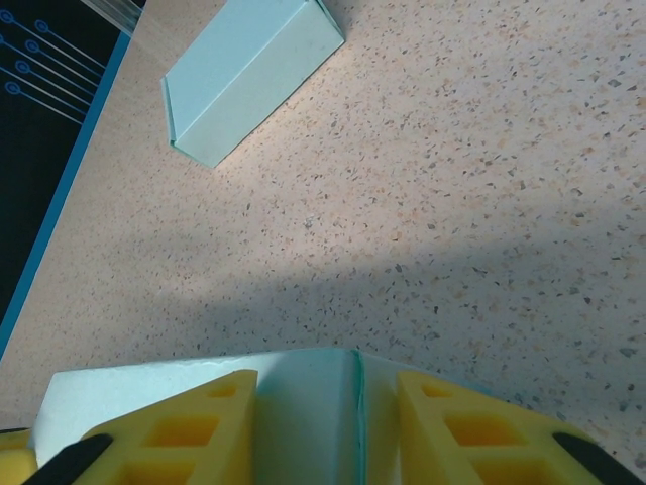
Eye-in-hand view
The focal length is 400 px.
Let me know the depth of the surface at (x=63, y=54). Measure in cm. 62.3 cm
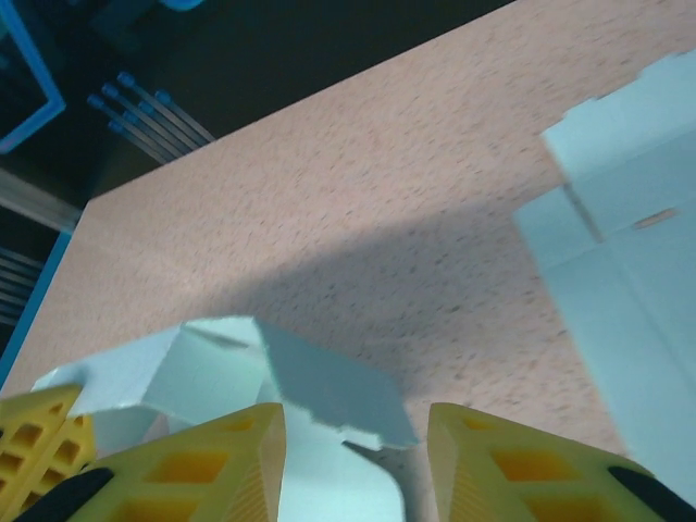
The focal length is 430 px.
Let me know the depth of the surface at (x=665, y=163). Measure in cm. 24.2 cm
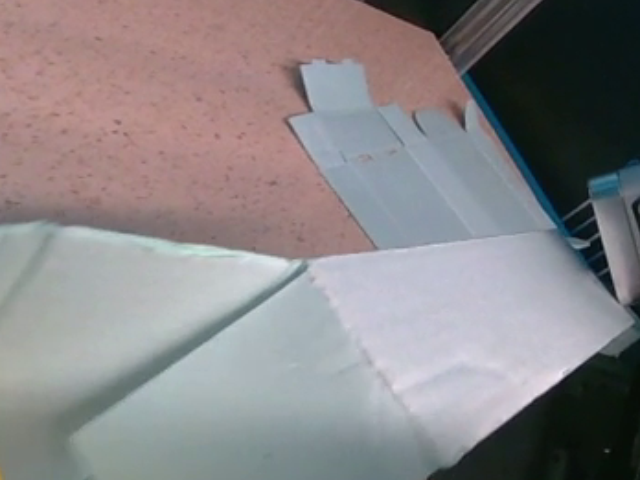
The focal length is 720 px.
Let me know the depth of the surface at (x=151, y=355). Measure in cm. 10.9 cm
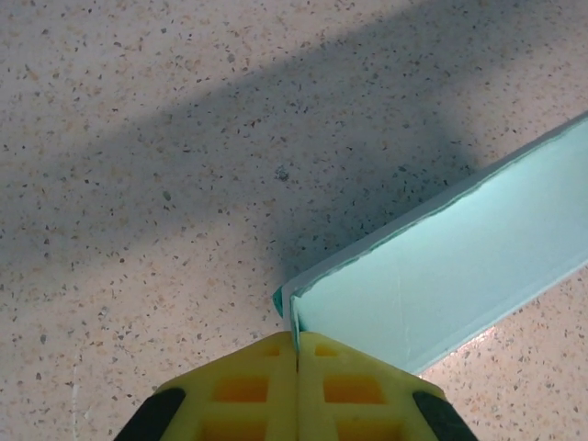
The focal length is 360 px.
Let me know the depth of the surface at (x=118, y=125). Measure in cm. 19.1 cm
